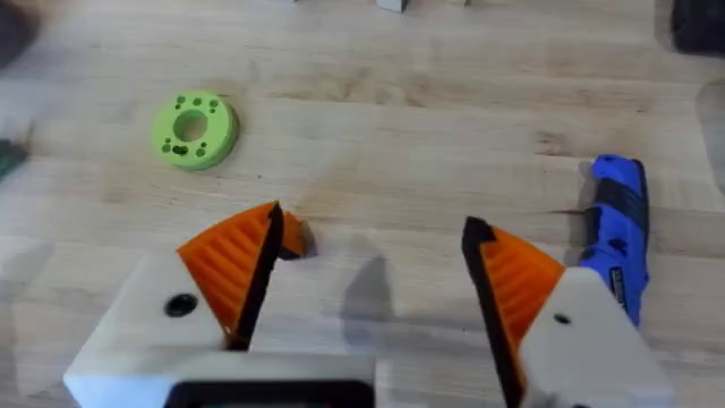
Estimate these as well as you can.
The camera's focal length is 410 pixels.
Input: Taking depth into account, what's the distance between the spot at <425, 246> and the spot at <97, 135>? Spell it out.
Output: thirty-nine centimetres
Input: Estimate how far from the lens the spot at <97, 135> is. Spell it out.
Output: forty-seven centimetres
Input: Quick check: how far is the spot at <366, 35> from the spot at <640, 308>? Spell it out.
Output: forty centimetres
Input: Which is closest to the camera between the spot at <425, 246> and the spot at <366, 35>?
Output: the spot at <425, 246>
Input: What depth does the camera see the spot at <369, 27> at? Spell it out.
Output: forty-eight centimetres
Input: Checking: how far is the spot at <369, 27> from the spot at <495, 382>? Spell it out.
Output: thirty-nine centimetres
